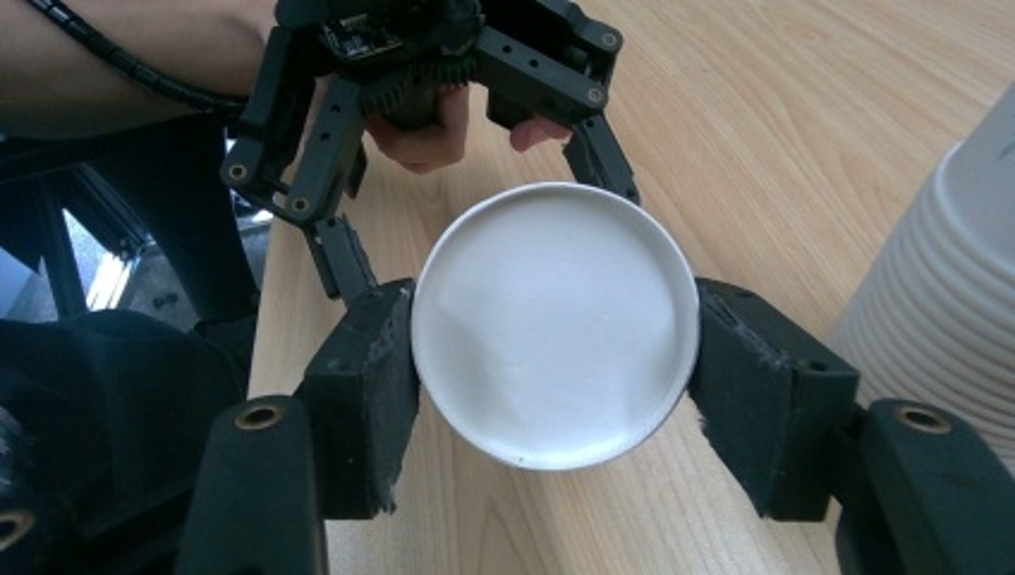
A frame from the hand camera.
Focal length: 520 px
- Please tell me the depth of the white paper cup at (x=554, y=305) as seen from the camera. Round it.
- Around 4 inches
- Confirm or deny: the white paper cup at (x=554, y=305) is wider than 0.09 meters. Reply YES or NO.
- NO
